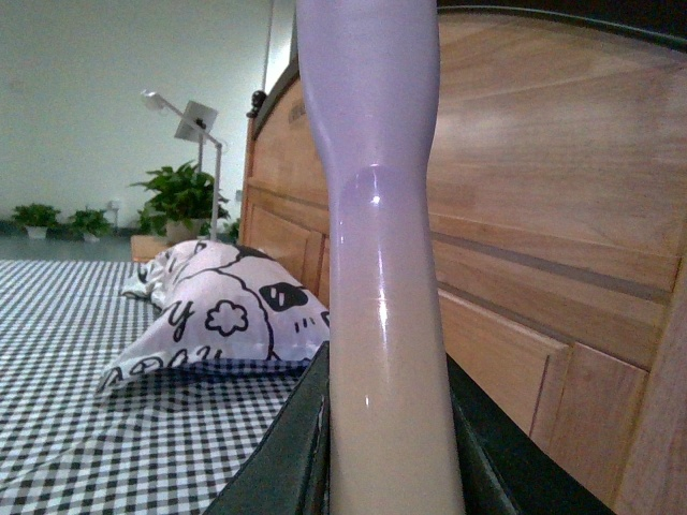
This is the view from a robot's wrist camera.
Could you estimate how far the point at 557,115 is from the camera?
43.5 centimetres
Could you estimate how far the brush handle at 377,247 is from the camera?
9.2 centimetres
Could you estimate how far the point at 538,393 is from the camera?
42.8 centimetres
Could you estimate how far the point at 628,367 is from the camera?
35.3 centimetres
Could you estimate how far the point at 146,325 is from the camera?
92.8 centimetres
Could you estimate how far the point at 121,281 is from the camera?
120.7 centimetres
